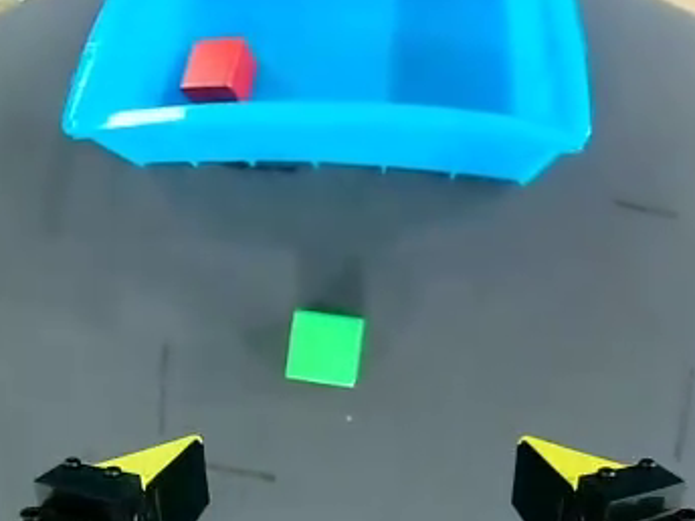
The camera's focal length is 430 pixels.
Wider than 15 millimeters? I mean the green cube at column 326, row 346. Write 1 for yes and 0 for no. 1
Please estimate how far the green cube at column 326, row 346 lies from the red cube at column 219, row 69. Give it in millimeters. Approximately 148 millimeters.
